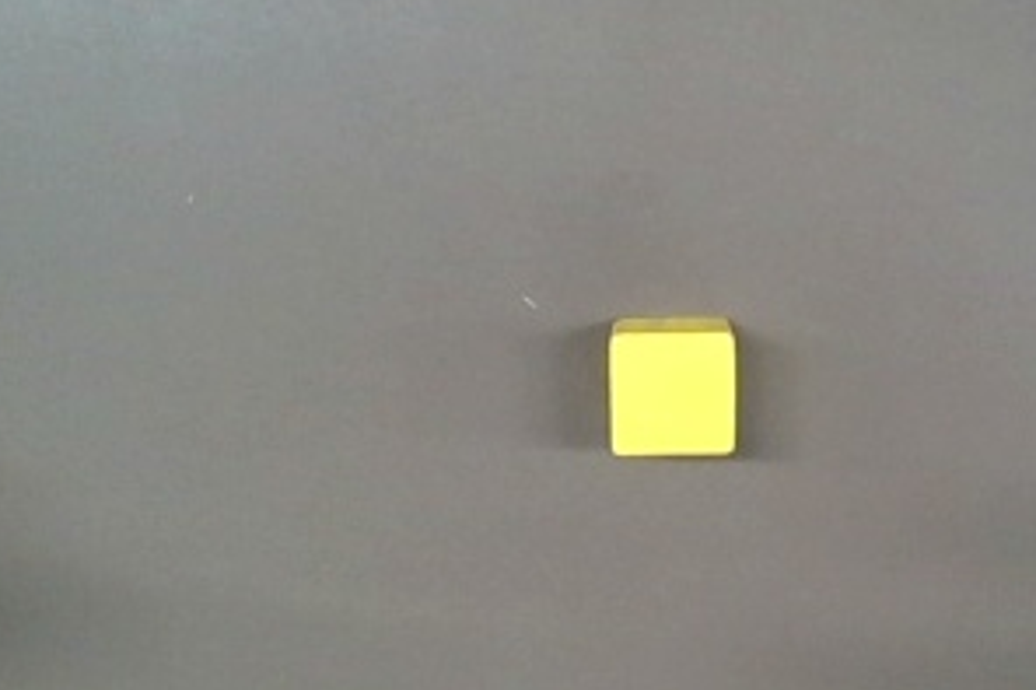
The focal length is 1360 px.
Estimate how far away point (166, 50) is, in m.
0.564
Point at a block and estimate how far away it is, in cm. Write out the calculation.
Location: (673, 390)
Edges: (673, 320), (673, 457)
Size in pixels = 457 - 320 = 137 px
Actual size ≈ 5.5 cm
Depth = focal length * actual size / size in pixels = 1360 * 5.5 / 137 = 54.6 cm
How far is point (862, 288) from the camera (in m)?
0.583
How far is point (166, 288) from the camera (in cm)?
58.1
